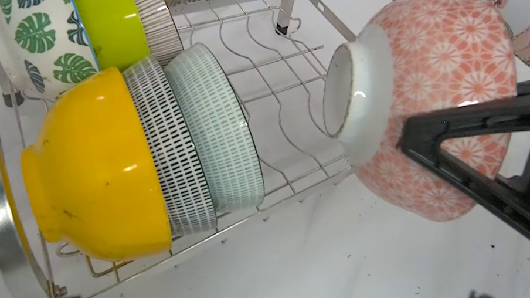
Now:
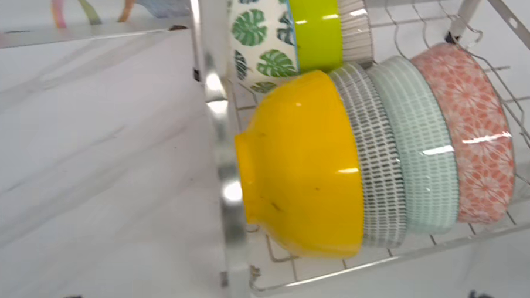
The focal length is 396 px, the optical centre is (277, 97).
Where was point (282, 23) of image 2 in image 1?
[71, 24]
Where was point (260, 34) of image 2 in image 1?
[48, 39]
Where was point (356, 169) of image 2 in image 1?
[146, 160]
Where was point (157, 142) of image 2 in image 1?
out of view
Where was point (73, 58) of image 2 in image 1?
out of view
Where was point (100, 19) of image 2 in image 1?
out of view
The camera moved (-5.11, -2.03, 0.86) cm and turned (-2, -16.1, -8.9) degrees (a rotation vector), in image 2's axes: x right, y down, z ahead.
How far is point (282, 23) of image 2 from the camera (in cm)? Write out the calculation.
Same point in image 1: (71, 24)
Lens distortion: small
With the camera's turn undone = (71, 24) rotated by (2, 16.1, 8.9) degrees = (209, -3)
Parallax in x = 209 - 282 = -73 px
Pixels from centre = 209 - 277 = -68 px
Depth = (focal length * move right - pixels from centre * move ahead) / parallax = (396 * (-5.11) - (-68) * 0.86) / (-73) = (-2023.56 - (-58.48)) / (-73) = -1965.08 / (-73) = 26.9 cm
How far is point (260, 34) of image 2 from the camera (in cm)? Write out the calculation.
Same point in image 1: (48, 39)
Lens distortion: small
With the camera's turn undone = (48, 39) rotated by (2, 16.1, 8.9) degrees = (188, 8)
Parallax in x = 188 - 260 = -72 px
Pixels from centre = 188 - 277 = -89 px
Depth = (focal length * move right - pixels from centre * move ahead) / parallax = (396 * (-5.11) - (-89) * 0.86) / (-72) = (-2023.56 - (-76.54)) / (-72) = -1947.02 / (-72) = 27.0 cm
